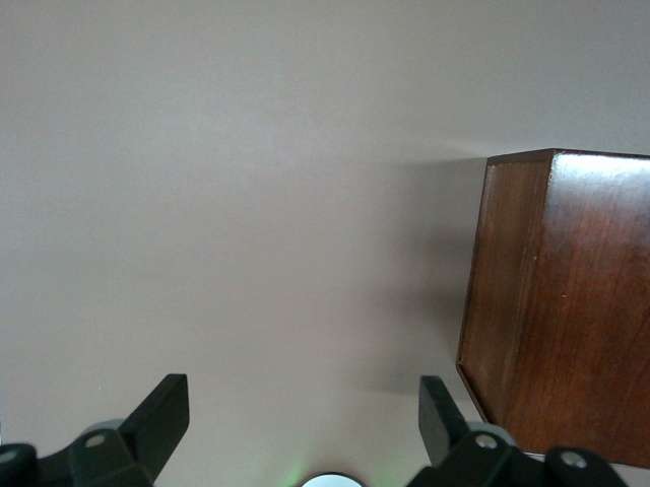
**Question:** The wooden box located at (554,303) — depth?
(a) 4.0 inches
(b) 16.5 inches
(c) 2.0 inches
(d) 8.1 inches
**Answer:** b

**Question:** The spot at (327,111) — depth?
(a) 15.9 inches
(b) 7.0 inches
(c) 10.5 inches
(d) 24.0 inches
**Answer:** d

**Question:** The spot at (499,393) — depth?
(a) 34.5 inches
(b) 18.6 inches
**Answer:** b

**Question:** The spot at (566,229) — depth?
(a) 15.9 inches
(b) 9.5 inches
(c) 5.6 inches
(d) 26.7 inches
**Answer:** a

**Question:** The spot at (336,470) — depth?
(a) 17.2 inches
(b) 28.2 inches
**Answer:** b

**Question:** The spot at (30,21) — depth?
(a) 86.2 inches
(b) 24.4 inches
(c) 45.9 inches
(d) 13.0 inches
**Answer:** b

